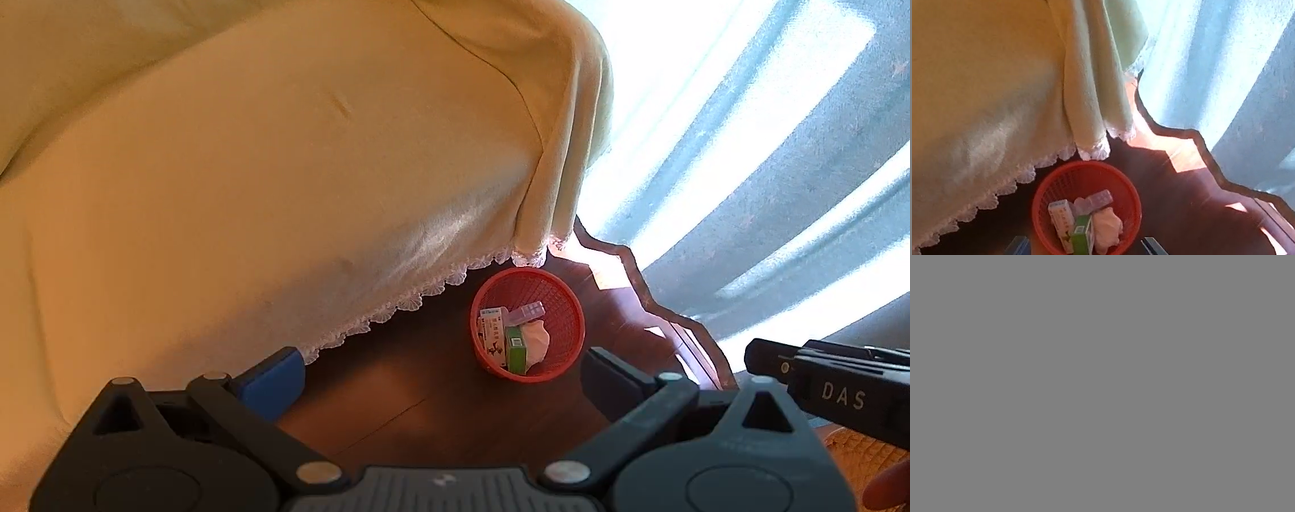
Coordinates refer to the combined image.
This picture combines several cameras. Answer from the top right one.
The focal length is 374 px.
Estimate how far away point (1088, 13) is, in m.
0.55
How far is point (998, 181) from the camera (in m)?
0.62
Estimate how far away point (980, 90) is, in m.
0.56
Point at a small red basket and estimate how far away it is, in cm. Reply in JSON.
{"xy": [1125, 205], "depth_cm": 71.5}
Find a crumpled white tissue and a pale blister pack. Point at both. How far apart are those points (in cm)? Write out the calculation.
Crumpled white tissue: pixel (1107, 225), depth: about 69.4 cm
Pale blister pack: pixel (1097, 199), depth: about 71.6 cm
Gap across the image: about 5.0 cm
Depth gap = 71.6 - 69.4 = 2.2 cm
Distance = sqrt(gap across the image^2 + depth gap^2) = sqrt(5.0^2 + 2.2^2) = 5.5 cm
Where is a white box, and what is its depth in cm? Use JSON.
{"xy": [1061, 218], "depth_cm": 71.3}
